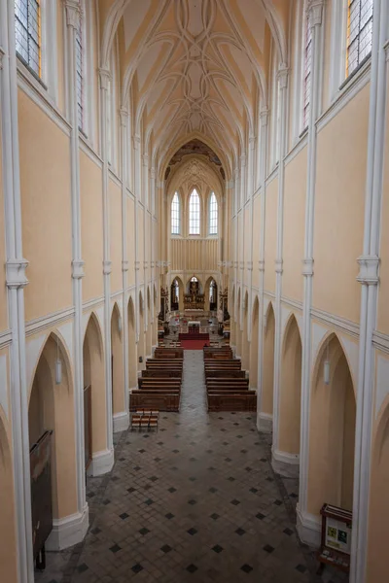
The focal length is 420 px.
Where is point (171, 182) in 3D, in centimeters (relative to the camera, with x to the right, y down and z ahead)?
(-216, -1035, 3972)

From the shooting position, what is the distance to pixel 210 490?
11.8 m

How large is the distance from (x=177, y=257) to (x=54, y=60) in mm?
39385

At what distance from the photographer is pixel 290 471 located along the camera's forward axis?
41.1ft

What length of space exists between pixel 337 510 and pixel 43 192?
27.6 ft

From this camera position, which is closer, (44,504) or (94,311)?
(44,504)

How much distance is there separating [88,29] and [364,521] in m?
12.9

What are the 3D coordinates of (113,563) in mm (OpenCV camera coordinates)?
(-1729, 5789, 8945)

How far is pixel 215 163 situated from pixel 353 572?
3441 cm

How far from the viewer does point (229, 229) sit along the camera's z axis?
32812mm

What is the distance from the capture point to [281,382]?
1251cm

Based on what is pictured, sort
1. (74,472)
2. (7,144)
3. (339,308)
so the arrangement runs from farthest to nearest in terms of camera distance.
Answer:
(74,472)
(339,308)
(7,144)

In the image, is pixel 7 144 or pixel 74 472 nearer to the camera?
pixel 7 144

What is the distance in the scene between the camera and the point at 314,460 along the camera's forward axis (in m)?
9.43

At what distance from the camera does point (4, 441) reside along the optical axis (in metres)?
6.00

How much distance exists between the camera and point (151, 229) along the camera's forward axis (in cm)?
2623

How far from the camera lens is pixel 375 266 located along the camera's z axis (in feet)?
20.2

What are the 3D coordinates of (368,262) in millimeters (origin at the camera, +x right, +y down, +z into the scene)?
(2585, -427, 6254)

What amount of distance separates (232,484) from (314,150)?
9301 millimetres

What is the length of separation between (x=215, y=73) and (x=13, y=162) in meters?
17.7

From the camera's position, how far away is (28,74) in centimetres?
682

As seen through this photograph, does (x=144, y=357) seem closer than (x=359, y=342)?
No

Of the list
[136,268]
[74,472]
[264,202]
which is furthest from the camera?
[136,268]
